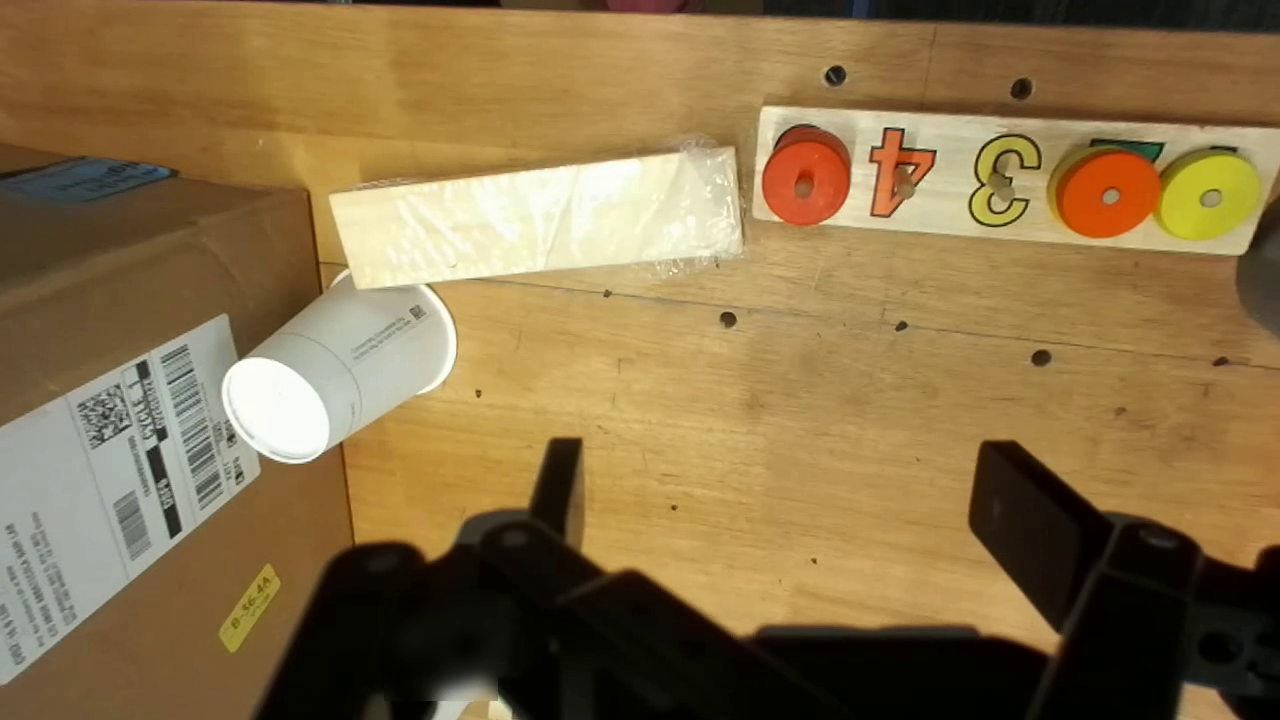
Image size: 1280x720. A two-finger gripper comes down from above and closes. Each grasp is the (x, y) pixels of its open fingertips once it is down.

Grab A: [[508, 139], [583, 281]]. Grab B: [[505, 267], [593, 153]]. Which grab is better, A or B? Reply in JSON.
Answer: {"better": "A", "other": "too_narrow"}

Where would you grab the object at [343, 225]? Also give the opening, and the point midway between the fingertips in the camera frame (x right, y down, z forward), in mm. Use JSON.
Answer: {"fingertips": [[534, 141], [556, 279]], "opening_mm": 75, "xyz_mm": [-52, -81, 394]}

